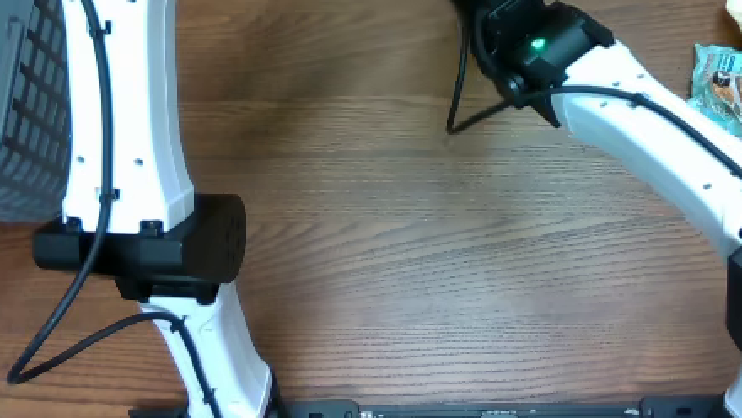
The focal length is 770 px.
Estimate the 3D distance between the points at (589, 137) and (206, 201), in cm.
27.3
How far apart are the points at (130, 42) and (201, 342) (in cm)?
26.3
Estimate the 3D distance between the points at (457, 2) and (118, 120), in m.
0.288
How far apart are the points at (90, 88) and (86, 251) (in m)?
0.122
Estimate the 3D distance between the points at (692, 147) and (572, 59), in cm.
11.2
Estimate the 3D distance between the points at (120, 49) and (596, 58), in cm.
31.7
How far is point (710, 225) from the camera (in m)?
0.472
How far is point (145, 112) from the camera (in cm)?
43.8
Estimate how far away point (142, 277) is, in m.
0.523
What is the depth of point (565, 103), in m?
0.547
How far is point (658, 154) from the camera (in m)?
0.495
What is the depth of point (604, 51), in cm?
55.6
